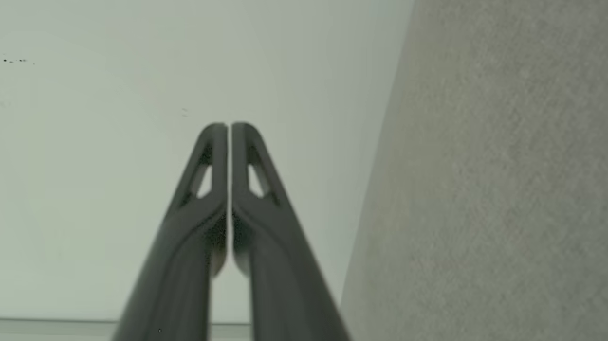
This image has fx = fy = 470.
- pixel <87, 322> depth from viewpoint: 106 cm
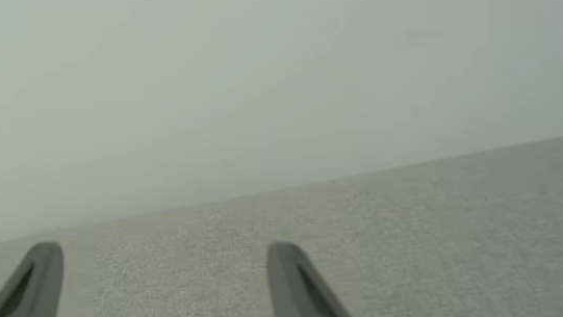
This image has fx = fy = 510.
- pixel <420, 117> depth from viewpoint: 65 cm
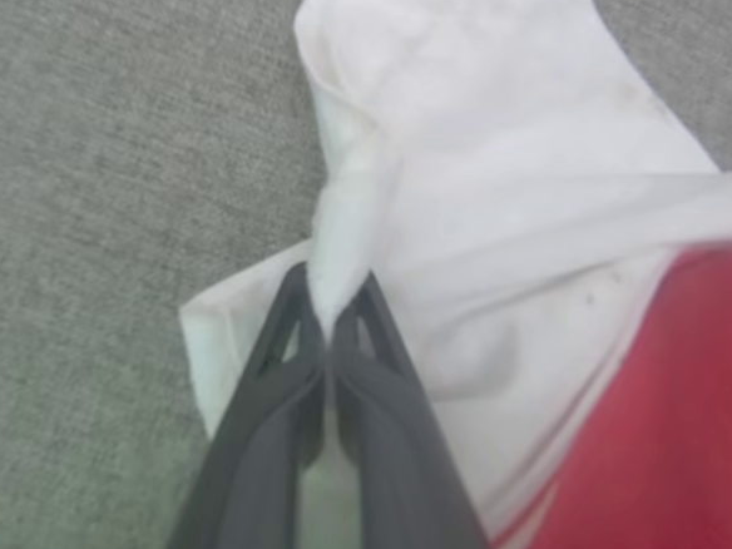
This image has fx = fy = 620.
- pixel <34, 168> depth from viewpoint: 10 cm
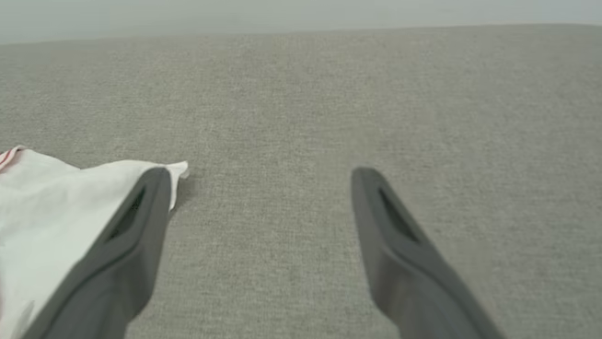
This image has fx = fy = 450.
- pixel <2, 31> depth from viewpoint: 63 cm
